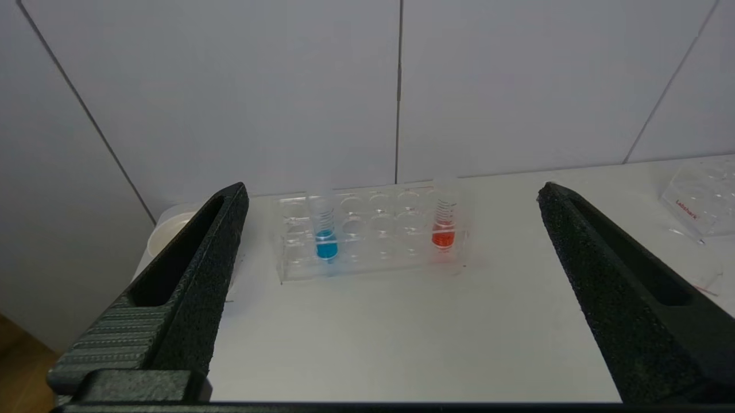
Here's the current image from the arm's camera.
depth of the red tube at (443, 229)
roughly 0.46 meters
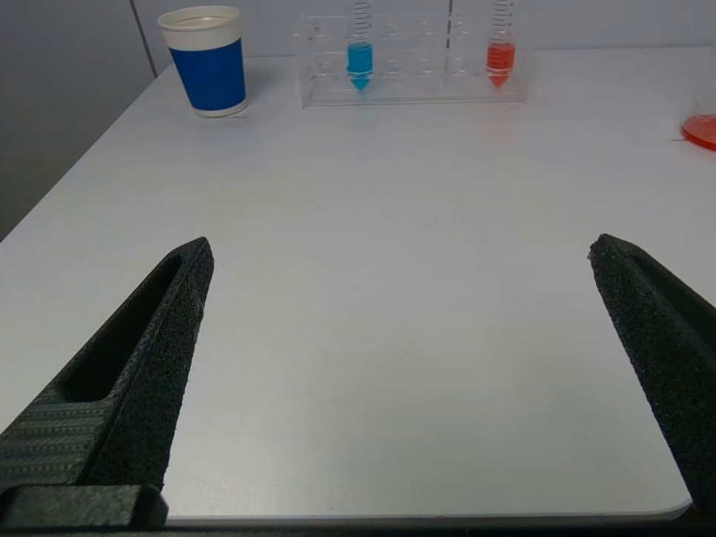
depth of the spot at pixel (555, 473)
roughly 0.22 meters
